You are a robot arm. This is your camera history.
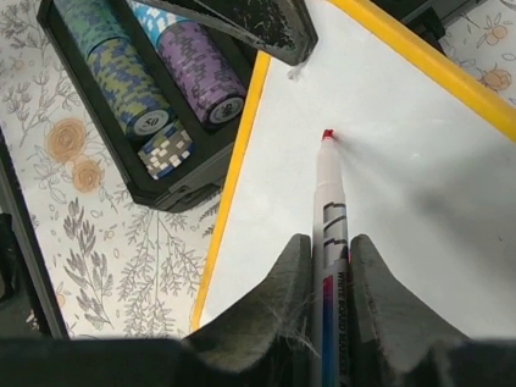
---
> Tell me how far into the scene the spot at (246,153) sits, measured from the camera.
23.2 centimetres
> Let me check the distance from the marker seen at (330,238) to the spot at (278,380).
8.1 centimetres
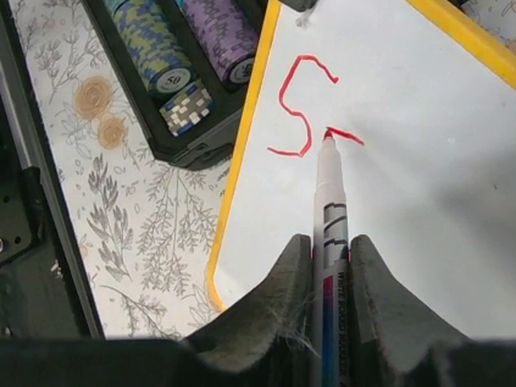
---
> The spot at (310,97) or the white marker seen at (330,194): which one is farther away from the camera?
The spot at (310,97)
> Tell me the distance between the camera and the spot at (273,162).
24.4 centimetres
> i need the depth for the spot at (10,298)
48.3 centimetres
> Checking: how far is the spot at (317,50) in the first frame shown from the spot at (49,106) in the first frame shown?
37.9 centimetres
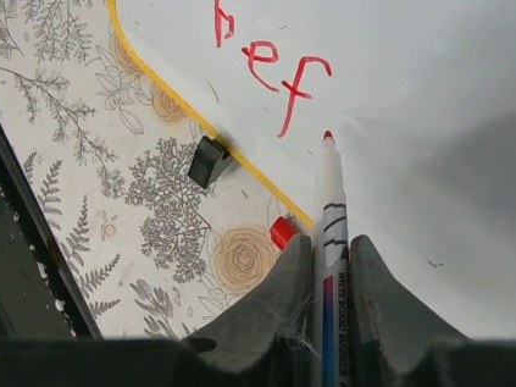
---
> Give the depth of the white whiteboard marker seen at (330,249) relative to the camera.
13.7 centimetres
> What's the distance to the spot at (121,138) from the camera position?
33.8 centimetres
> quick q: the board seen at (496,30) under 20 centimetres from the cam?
Yep
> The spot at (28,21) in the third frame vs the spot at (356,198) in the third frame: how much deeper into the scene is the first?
13.6 centimetres
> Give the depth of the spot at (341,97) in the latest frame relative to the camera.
19.4 centimetres
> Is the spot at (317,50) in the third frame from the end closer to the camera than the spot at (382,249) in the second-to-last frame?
Yep
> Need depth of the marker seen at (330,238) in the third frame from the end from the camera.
14.3 centimetres
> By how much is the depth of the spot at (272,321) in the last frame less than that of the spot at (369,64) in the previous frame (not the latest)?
8.8 centimetres
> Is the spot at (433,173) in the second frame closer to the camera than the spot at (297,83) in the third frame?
Yep
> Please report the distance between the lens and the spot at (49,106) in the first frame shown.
49.5 centimetres
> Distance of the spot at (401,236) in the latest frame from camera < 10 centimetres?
Nope
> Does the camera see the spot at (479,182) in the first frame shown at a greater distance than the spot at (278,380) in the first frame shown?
Yep
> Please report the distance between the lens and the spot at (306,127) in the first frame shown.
19.7 centimetres
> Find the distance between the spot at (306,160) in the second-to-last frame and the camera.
22.5 centimetres
